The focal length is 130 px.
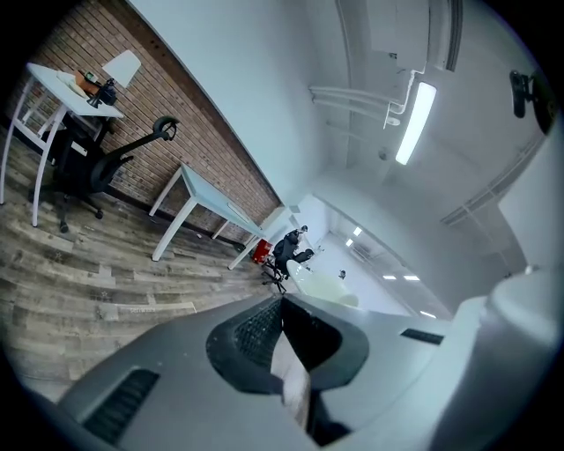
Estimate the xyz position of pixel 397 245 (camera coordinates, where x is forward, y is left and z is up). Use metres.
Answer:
(2.092, -2.233, -0.376)

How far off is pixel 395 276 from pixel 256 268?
6.833m

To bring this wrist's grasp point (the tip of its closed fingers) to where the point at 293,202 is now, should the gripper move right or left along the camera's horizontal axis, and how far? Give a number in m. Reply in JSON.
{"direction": "right", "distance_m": 0.269}

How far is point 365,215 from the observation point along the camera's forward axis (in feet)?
8.132

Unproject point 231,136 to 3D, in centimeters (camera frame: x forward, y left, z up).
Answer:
(143.9, 64.0, 114.4)

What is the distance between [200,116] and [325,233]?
7.223 m

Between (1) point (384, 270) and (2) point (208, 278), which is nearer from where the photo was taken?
(2) point (208, 278)

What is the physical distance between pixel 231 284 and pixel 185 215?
110.8 centimetres

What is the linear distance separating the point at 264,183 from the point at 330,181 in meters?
1.621

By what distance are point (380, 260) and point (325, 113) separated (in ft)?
22.535

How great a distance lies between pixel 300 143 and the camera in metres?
2.103

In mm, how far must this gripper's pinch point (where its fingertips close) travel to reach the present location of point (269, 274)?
2782

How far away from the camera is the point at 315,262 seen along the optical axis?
7002mm

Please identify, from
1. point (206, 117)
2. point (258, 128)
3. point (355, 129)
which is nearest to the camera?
point (206, 117)

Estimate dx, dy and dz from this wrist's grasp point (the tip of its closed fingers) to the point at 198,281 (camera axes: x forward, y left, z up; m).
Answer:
(1.083, 0.871, -0.525)

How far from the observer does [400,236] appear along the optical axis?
6.891 ft

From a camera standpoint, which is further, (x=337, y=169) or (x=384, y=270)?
(x=384, y=270)

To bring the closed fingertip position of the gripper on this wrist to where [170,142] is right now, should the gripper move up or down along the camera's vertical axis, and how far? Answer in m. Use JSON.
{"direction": "up", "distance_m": 0.935}

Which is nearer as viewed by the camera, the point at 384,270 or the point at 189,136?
the point at 189,136

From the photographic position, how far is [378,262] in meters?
5.906

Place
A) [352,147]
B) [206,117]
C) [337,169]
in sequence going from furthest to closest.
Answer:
[337,169]
[352,147]
[206,117]

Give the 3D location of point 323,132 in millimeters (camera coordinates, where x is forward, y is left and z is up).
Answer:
(2290, -847, 1887)

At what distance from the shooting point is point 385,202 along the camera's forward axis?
7.842 feet

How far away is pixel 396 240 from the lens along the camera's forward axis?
6.961 ft

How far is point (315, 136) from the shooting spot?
2.216 m

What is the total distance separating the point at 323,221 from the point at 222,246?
15.295 feet

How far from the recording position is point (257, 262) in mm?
3020
